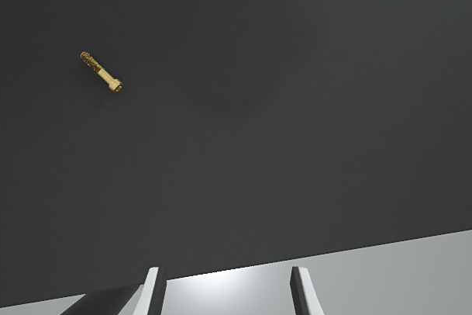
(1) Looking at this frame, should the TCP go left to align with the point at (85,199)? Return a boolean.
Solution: true
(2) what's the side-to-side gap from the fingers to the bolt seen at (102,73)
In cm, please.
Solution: left 11.6 cm
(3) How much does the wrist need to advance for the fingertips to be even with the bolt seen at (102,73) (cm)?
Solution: 21.6 cm
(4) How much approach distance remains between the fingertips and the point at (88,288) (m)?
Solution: 0.111 m
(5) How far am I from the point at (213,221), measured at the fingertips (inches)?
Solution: 7.1 in
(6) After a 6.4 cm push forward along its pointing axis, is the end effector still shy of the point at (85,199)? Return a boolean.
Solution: true
